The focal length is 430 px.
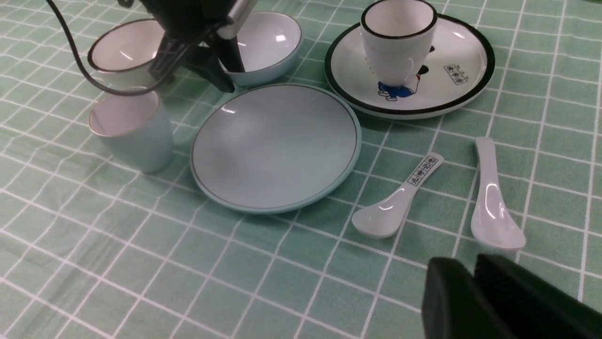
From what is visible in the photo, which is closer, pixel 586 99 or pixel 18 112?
pixel 586 99

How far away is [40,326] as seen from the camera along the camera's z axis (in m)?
0.38

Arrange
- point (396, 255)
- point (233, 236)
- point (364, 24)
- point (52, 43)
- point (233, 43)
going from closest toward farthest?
point (396, 255), point (233, 236), point (364, 24), point (233, 43), point (52, 43)

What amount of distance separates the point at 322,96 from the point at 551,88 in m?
0.25

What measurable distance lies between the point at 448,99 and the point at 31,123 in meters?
0.52

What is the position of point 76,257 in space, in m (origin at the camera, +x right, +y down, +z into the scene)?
(-0.224, 0.077, 0.414)

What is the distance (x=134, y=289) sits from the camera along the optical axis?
38.5 cm

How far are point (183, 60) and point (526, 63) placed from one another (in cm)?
38.8

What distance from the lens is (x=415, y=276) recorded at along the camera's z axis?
0.36m

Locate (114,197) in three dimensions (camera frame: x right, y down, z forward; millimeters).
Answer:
(-206, 22, 455)

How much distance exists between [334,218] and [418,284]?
3.79 inches

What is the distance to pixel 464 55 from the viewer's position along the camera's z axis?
0.51 meters

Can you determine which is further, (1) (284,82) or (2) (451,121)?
(1) (284,82)

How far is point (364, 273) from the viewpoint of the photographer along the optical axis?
14.36 inches

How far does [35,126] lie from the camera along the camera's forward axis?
54.6 centimetres

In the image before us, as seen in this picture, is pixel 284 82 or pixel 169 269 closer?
pixel 169 269

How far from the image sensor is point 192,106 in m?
0.53

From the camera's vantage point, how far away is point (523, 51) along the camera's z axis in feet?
1.68

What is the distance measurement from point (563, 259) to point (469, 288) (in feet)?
1.03

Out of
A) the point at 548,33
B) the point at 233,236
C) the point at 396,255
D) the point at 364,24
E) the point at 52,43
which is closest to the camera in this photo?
the point at 396,255

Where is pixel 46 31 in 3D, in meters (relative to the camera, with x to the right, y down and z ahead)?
(-0.425, -0.235, 0.691)

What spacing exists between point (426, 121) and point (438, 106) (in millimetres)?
26

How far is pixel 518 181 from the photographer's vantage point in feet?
1.32
